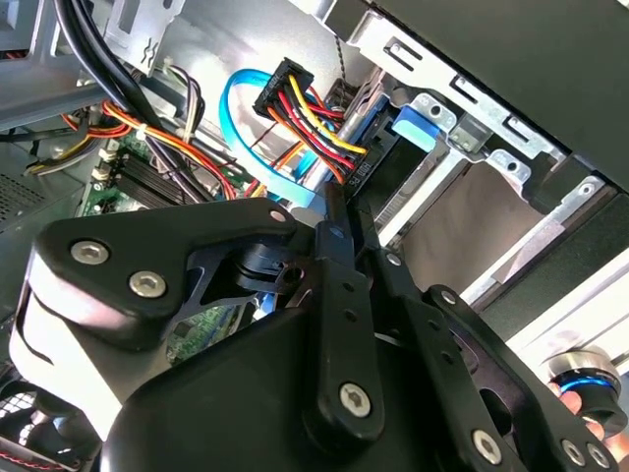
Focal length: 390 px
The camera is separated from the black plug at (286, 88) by 14.9 centimeters.
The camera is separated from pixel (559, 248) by 14.0 centimeters.
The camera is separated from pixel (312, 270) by 10.1 centimeters.
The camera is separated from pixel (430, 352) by 8.4 centimeters.
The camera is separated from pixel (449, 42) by 11.5 centimeters.
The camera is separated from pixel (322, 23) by 12.1 centimeters.
